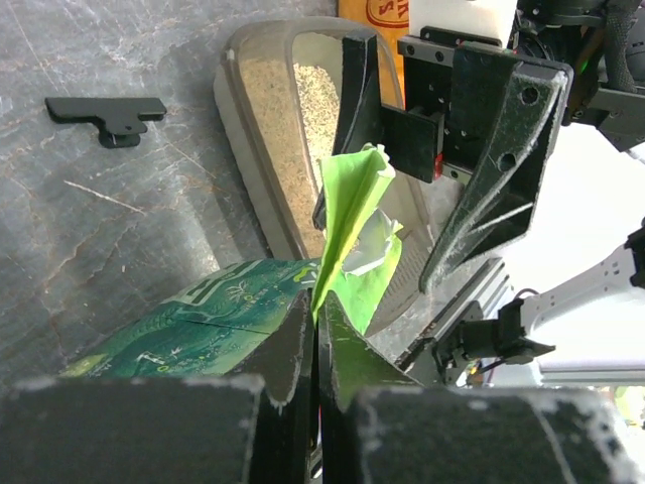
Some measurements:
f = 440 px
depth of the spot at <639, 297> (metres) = 0.474
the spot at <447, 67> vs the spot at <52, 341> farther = spot at <52, 341>
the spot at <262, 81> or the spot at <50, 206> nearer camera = spot at <50, 206>
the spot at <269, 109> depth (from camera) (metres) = 0.413
